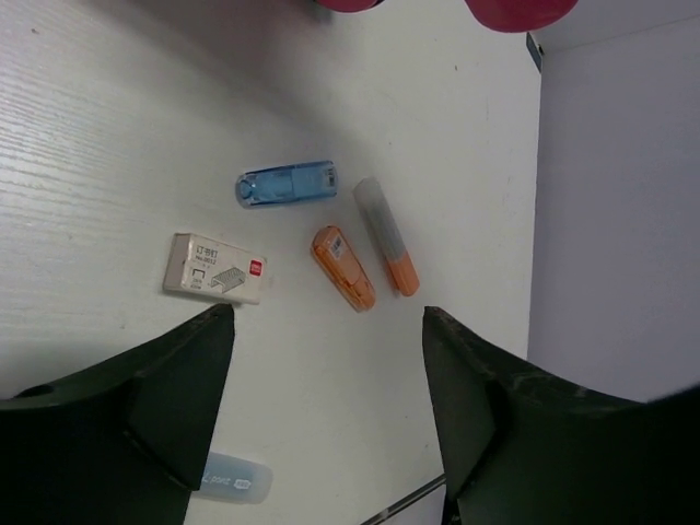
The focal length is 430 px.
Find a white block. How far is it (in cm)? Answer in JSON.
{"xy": [216, 268], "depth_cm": 23.1}
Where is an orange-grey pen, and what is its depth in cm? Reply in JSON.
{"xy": [386, 236], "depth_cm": 37.1}
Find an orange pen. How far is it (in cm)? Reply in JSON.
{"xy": [342, 267], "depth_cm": 32.4}
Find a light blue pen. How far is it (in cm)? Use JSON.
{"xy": [232, 478], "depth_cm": 24.9}
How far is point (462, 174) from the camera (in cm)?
52.8
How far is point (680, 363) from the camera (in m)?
0.691
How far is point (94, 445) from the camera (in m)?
0.067
